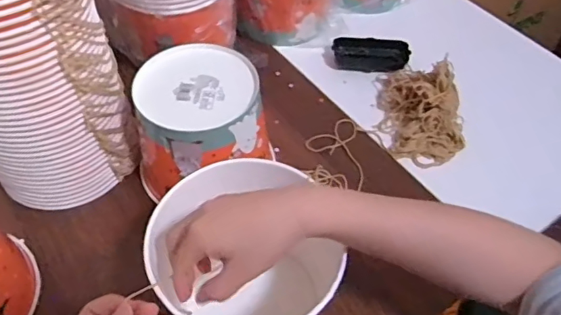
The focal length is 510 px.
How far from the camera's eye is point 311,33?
2.556 ft

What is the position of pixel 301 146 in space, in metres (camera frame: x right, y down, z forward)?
(0.028, -0.014, 0.655)

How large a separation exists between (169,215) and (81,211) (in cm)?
21.5

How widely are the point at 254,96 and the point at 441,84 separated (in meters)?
0.253

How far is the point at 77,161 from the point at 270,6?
34.3cm

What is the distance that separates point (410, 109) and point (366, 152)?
3.24 inches

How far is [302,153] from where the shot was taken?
648mm

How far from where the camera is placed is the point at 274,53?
762 mm

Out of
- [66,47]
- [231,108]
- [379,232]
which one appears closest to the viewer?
[379,232]

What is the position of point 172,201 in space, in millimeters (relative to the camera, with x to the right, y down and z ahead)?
(-92, 38, 428)

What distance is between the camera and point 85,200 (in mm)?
590

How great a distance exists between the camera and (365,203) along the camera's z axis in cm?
38.2

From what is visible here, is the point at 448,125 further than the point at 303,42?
No

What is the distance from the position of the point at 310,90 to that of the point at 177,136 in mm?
278

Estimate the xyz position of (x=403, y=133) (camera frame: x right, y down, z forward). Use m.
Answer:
(0.160, -0.031, 0.656)

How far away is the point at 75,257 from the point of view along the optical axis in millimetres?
554

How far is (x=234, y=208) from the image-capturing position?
0.360 m

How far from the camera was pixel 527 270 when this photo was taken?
0.383 m

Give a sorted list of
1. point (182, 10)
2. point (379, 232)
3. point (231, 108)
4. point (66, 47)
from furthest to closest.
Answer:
point (182, 10), point (231, 108), point (66, 47), point (379, 232)

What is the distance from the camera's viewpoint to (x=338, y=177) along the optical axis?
2.028ft

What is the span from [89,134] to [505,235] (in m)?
0.407

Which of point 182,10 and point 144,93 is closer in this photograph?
point 144,93

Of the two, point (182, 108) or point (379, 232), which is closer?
point (379, 232)
